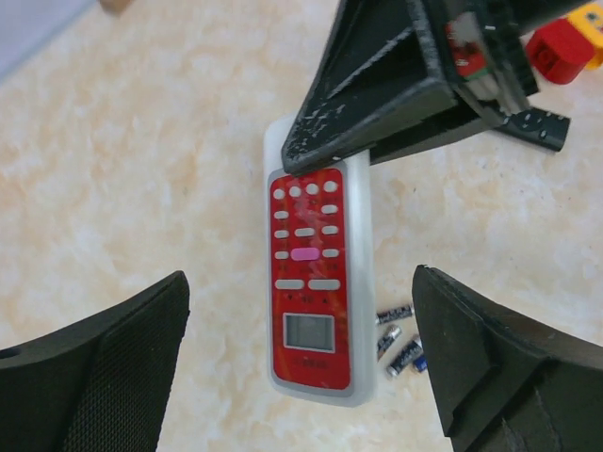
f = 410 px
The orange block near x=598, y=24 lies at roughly 404 millimeters from the camera.
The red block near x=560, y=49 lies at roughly 396 millimeters from the camera.
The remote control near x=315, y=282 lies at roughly 177 millimeters from the camera.
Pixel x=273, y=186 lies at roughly 196 millimeters from the camera.
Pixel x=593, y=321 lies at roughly 335 millimeters from the camera.
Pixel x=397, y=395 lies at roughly 324 millimeters from the camera.
